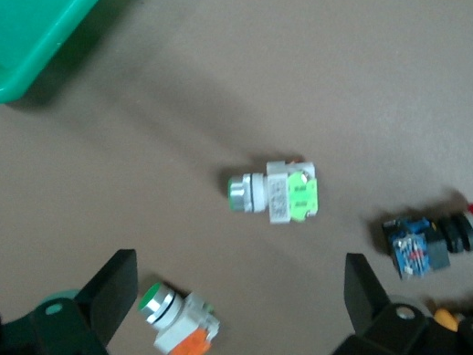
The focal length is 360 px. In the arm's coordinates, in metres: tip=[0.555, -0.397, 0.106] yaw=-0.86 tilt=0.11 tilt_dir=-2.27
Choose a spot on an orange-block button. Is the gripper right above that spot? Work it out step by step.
Orange-block button: at (179, 318)
Where the gripper would land: (247, 204)
Error right in the picture ~ -0.055 m
Error up in the picture ~ -0.095 m
Picture right, in the arm's axes = (cos(yaw), sin(yaw)) = (cos(-0.86), sin(-0.86)) = (0.652, -0.758)
Picture up, in the arm's axes = (-sin(yaw), cos(yaw)) = (0.758, 0.652)
Move = error right * picture right + error up * picture up = -0.055 * (0.652, -0.758) + (-0.095) * (0.758, 0.652) = (-0.108, -0.020) m
New position = tip + move = (0.555, -0.397) + (-0.108, -0.020) = (0.447, -0.417) m
Length of the move = sqrt((-0.108)**2 + (-0.020)**2) = 0.110 m
Lined up (within 0.02 m)? 0.110 >= 0.02, so no
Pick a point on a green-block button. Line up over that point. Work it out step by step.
Green-block button: at (275, 191)
Where the gripper would land: (247, 204)
Error right in the picture ~ 0.020 m
Error up in the picture ~ 0.009 m
Picture right, in the arm's axes = (cos(yaw), sin(yaw)) = (cos(-0.86), sin(-0.86)) = (0.652, -0.758)
Picture up, in the arm's axes = (-sin(yaw), cos(yaw)) = (0.758, 0.652)
Move = error right * picture right + error up * picture up = 0.020 * (0.652, -0.758) + 0.009 * (0.758, 0.652) = (0.020, -0.009) m
New position = tip + move = (0.555, -0.397) + (0.020, -0.009) = (0.575, -0.406) m
Length of the move = sqrt(0.020**2 + (-0.009)**2) = 0.022 m
Lined up already (within 0.02 m)? 0.022 >= 0.02, so no
